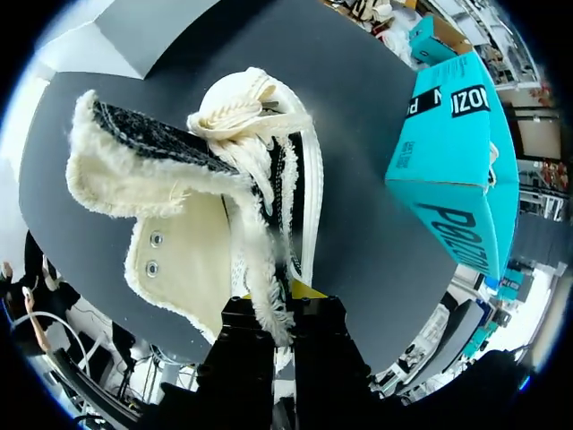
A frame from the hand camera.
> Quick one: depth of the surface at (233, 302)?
From the viewpoint of this photo, the surface at (233, 302) is 8.9 centimetres away.
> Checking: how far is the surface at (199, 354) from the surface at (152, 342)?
The distance of the surface at (199, 354) from the surface at (152, 342) is about 8.7 centimetres.
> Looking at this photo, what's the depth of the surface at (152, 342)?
Seen from the camera, the surface at (152, 342) lies at a depth of 20.0 centimetres.
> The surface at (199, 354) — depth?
The distance between the lens and the surface at (199, 354) is 22.1 centimetres.
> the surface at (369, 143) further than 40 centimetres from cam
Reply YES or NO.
NO
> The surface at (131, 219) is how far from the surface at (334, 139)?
The actual distance between the surface at (334, 139) and the surface at (131, 219) is close to 27.7 centimetres.
